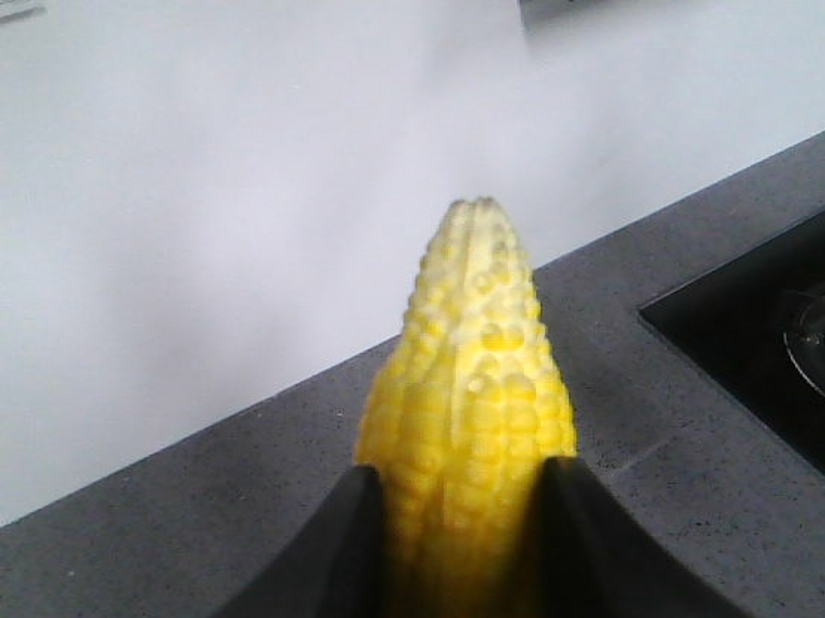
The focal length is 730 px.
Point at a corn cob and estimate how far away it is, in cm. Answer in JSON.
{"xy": [468, 410], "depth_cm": 11.0}
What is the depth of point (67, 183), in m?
0.42
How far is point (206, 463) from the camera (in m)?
0.60
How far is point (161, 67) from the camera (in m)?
0.41
